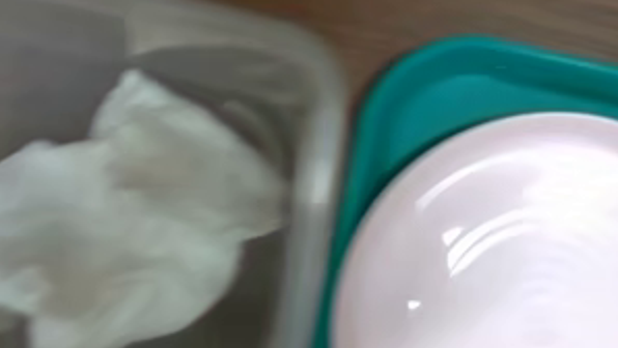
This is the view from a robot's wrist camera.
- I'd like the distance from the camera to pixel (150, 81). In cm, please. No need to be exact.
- 29 centimetres
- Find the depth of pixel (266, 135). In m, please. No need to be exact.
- 0.29 metres
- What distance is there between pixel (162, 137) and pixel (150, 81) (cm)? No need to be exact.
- 3 centimetres
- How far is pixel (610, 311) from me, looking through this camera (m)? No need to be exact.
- 0.29 metres
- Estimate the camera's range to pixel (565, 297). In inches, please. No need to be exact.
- 11 inches
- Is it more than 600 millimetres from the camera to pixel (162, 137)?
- No
